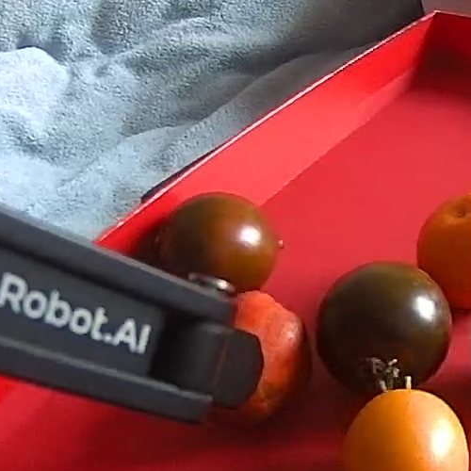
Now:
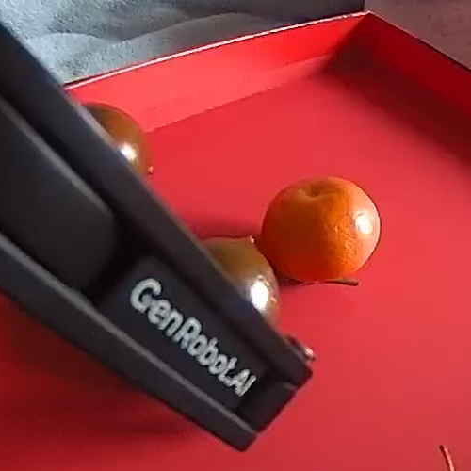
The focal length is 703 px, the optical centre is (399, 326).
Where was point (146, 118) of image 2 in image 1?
[257, 192]
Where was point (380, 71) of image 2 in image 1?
[469, 66]
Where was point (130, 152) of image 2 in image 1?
[255, 234]
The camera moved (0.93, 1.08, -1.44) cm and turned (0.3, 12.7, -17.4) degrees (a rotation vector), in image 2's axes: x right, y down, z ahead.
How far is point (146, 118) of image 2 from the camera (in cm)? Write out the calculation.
Match in image 1: (257, 192)
Lens distortion: too large to triangulate
Depth ≈ 26.7 cm
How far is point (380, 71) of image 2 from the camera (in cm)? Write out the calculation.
Match in image 1: (469, 66)
Lens distortion: too large to triangulate
Depth ≈ 36.5 cm
